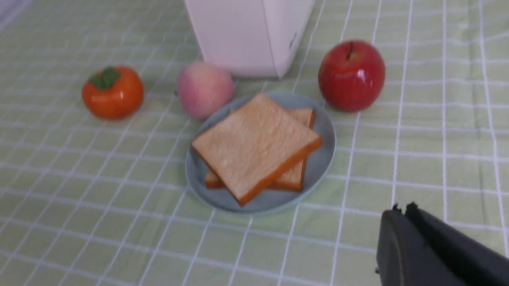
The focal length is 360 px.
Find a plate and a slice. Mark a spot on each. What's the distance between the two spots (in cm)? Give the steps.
Plate: at (272, 201), depth: about 40.2 cm
Slice: at (255, 145), depth: about 41.5 cm
Difference across the image: about 6.5 cm
Depth difference = 41.5 - 40.2 = 1.3 cm
Straight-line distance = sqrt(difference across the image^2 + depth difference^2) = sqrt(6.5^2 + 1.3^2) = 6.6 cm
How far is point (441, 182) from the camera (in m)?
0.367
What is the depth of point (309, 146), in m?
0.400
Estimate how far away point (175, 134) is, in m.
0.519
